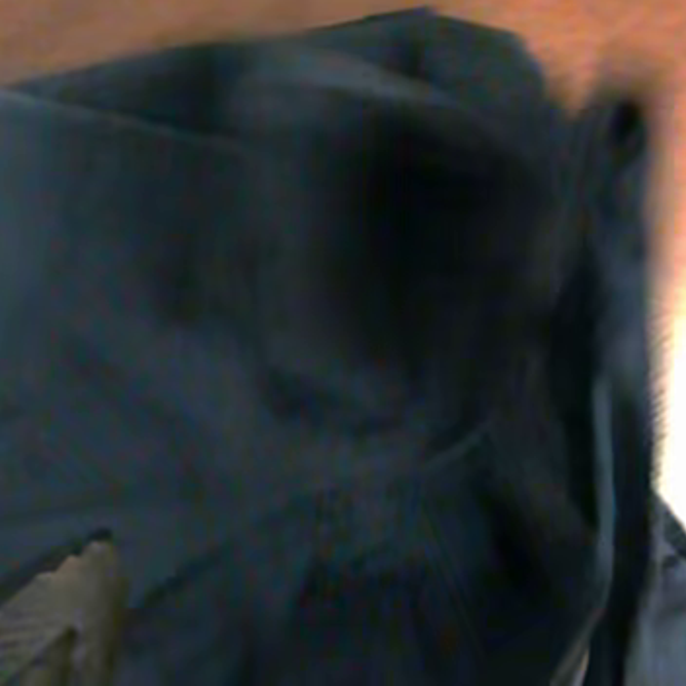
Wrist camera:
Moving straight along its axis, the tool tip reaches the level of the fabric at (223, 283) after 14 centimeters.
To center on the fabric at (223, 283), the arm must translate left.
